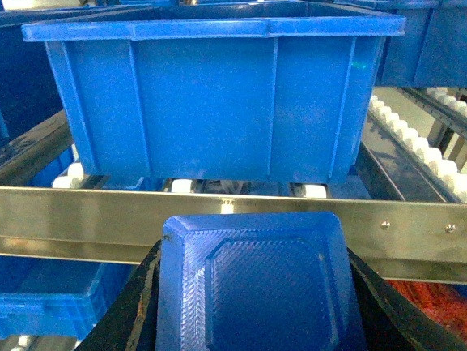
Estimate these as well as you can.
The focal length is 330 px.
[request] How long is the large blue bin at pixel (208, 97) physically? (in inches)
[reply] 12.1 in
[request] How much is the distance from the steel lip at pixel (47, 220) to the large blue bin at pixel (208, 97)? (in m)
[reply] 0.223 m
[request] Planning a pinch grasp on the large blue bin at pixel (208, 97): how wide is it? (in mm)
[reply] 164 mm
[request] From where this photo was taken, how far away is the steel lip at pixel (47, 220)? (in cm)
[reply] 36.2 cm
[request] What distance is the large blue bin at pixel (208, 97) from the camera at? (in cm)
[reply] 32.3 cm
